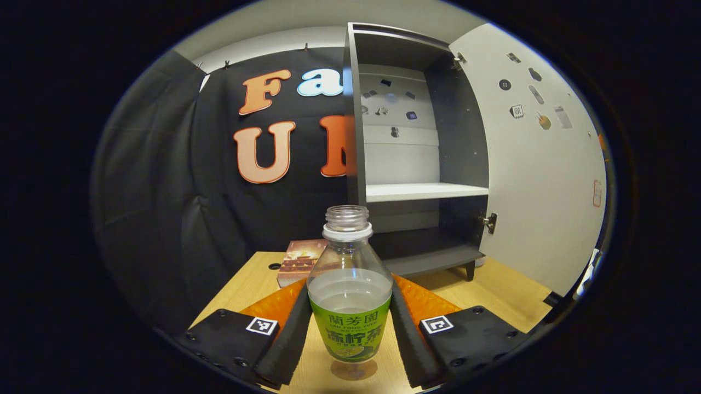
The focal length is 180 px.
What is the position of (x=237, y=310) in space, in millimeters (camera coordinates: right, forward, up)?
(-340, 350, -384)

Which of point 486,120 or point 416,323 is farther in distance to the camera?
point 486,120

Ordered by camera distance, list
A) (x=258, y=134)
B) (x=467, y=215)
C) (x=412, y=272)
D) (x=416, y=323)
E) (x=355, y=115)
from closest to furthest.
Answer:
(x=416, y=323), (x=355, y=115), (x=412, y=272), (x=467, y=215), (x=258, y=134)

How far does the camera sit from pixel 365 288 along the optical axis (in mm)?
100

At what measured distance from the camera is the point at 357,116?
30.4cm

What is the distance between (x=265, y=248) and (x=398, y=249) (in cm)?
67.6

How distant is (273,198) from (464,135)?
0.838 metres

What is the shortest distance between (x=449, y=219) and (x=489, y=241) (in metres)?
0.219

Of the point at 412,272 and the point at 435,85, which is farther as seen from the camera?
the point at 435,85

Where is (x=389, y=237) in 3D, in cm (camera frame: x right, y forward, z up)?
(14.2, 58.8, -15.2)

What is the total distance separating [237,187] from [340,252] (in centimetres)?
86.5

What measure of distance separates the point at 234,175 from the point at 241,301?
0.666 m

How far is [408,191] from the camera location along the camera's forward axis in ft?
1.225

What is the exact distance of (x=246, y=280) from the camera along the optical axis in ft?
1.711

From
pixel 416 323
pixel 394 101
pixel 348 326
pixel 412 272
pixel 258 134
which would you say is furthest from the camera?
pixel 258 134

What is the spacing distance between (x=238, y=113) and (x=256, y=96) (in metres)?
0.137

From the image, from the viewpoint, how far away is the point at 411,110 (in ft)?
1.958

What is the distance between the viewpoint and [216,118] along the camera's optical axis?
667 mm

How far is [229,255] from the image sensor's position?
2.544ft

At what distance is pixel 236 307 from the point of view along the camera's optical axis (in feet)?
1.186

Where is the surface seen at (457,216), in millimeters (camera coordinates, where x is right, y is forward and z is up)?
(386, 540, -68)

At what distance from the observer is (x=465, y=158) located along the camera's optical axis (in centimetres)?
47.0

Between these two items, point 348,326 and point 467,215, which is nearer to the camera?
point 348,326
